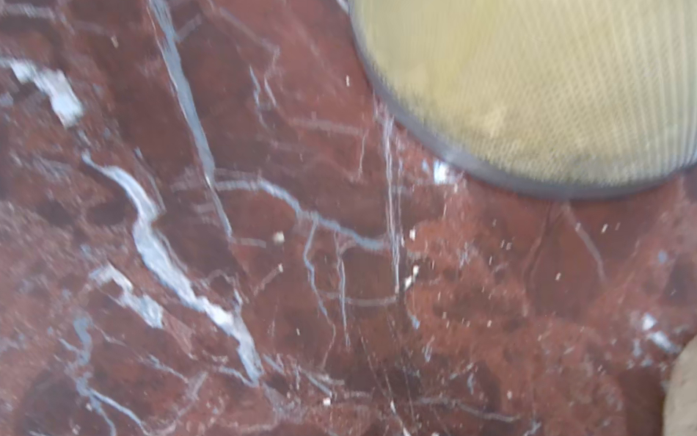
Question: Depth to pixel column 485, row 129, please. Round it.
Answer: 20 centimeters

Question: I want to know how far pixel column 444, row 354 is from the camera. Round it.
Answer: 20 centimeters

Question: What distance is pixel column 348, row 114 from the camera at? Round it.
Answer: 24 centimeters

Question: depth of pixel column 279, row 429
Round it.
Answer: 19 centimeters

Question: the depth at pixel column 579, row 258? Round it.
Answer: 21 centimeters

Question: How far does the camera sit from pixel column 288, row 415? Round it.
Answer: 19 centimeters

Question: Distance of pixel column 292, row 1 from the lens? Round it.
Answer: 27 centimeters

